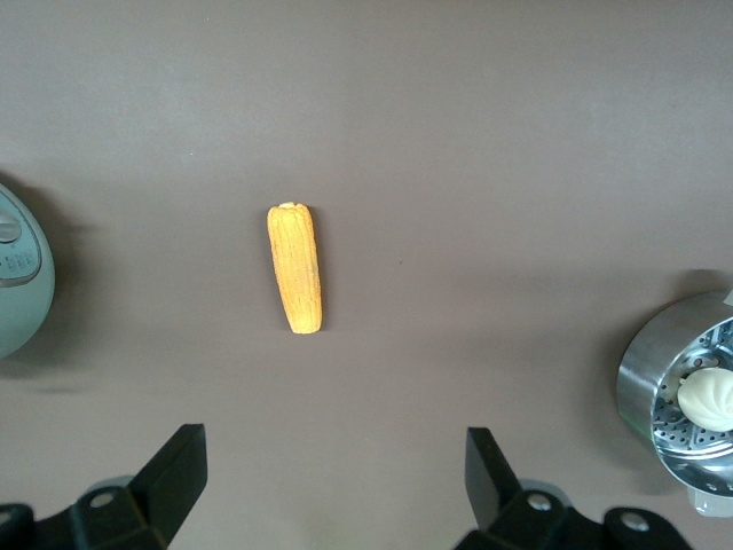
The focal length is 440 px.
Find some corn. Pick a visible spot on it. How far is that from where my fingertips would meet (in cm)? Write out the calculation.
Where the fingertips would meet: pixel (340, 438), depth ≈ 16.4 cm
Corn: pixel (296, 267), depth ≈ 49.8 cm
Forward = object depth - fingertip depth = 49.8 - 16.4 = 33.4 cm
Right of the fingertips ≈ -7.1 cm
Down from the fingertips ≈ -7.0 cm
Distance = √(forward² + right² + down²) = √(33.4² + (-7.1)² + (-7.0)²) = 34.9 cm
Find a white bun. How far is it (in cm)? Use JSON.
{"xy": [710, 398], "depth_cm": 53.8}
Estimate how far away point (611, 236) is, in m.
0.532
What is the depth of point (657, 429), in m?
0.587
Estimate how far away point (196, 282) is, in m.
0.548
